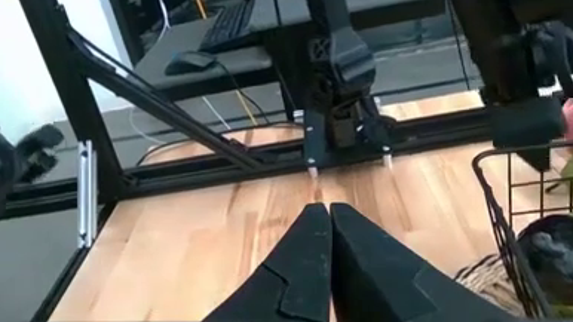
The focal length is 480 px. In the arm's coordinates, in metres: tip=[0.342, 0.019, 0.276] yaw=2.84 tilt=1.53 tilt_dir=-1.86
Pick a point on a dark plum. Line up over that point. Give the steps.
Dark plum: at (564, 250)
Where the gripper would land: below the image
Error right in the image ≈ 0.143 m
Error up in the image ≈ 0.167 m
Image right, in the arm's axes = (cos(yaw), sin(yaw)) = (cos(2.84), sin(2.84)) = (-0.955, 0.297)
Image up, in the arm's axes = (-sin(yaw), cos(yaw)) = (-0.297, -0.955)
Move = error right * image right + error up * image up = 0.143 * (-0.955, 0.297) + 0.167 * (-0.297, -0.955) = (-0.186, -0.117) m
New position = tip + move = (0.342, 0.019) + (-0.186, -0.117) = (0.156, -0.098) m
Length of the move = sqrt((-0.186)^2 + (-0.117)^2) = 0.220 m
Lined up already (within 0.02 m)? 0.220 >= 0.02, so no
